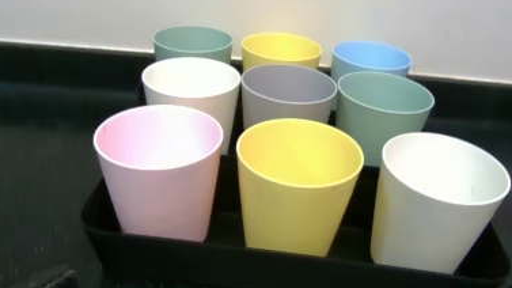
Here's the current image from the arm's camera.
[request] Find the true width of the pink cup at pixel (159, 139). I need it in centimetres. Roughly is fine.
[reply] approx. 7 centimetres
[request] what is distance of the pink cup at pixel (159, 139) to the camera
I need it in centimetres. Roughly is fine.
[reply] approx. 30 centimetres
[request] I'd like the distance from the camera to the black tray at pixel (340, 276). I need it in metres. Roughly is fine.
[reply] approx. 0.25 metres
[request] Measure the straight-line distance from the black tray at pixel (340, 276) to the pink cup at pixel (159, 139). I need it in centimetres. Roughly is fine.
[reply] approx. 15 centimetres
